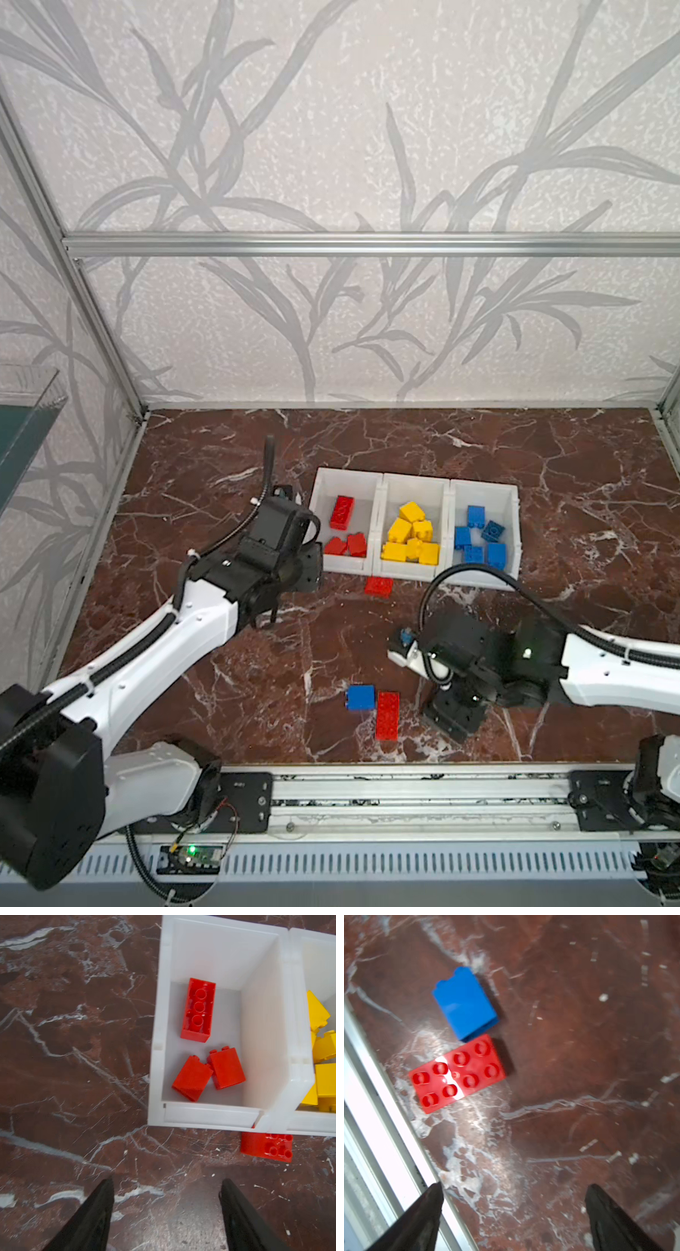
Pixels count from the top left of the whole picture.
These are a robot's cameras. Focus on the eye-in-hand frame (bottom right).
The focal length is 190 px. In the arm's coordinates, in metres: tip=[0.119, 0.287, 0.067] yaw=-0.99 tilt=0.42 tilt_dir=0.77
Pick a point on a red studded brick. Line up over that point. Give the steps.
Red studded brick: at (458, 1073)
Going straight down, the gripper lands at: (516, 1146)
Gap right in the image ≈ -0.040 m
Gap up in the image ≈ 0.055 m
Image right, in the arm's axes = (cos(yaw), sin(yaw)) = (cos(-0.99), sin(-0.99)) = (0.549, -0.836)
Image up, in the arm's axes = (-sin(yaw), cos(yaw)) = (0.836, 0.549)
Move = gap right × image right + gap up × image up = -0.040 × (0.549, -0.836) + 0.055 × (0.836, 0.549) = (0.024, 0.064) m
New position = tip + move = (0.119, 0.287) + (0.024, 0.064) = (0.143, 0.351) m
Length of the move = √(0.024² + 0.064²) = 0.068 m
Already lined up (within 0.02 m)? 0.068 ≥ 0.02, so no
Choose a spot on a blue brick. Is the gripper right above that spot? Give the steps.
Blue brick: at (465, 1002)
Going straight down, the gripper lands at: (516, 1146)
Gap right in the image ≈ -0.035 m
Gap up in the image ≈ 0.102 m
Image right, in the arm's axes = (cos(yaw), sin(yaw)) = (cos(-0.99), sin(-0.99)) = (0.549, -0.836)
Image up, in the arm's axes = (-sin(yaw), cos(yaw)) = (0.836, 0.549)
Move = gap right × image right + gap up × image up = -0.035 × (0.549, -0.836) + 0.102 × (0.836, 0.549) = (0.066, 0.085) m
New position = tip + move = (0.119, 0.287) + (0.066, 0.085) = (0.185, 0.372) m
Length of the move = √(0.066² + 0.085²) = 0.108 m
Lined up (within 0.02 m)? 0.108 ≥ 0.02, so no
